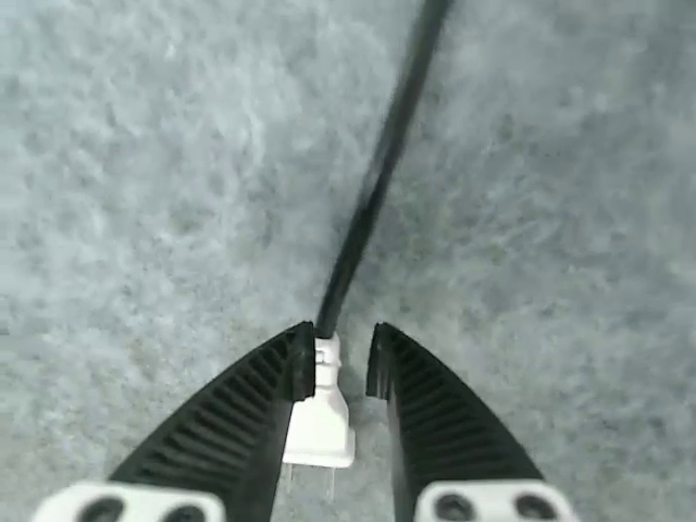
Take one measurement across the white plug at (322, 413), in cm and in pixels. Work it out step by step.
Real size ~ 3.5 cm
Endpoints: (317, 465), (330, 339)
Size in pixels = sqrt((330 - 317)**2 + (465 - 339)**2) = 127 px
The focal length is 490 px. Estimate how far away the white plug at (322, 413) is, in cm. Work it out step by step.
Distance from the camera = focal length * real size / size in pixels = 490 * 3.5 / 127 = 13.5 cm
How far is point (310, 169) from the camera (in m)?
0.123
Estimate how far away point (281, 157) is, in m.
0.122
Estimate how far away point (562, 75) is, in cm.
11.3
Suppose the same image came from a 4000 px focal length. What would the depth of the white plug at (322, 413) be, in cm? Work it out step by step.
Distance from the camera = focal length * real size / size in pixels = 4000 * 3.5 / 127 = 110.2 cm
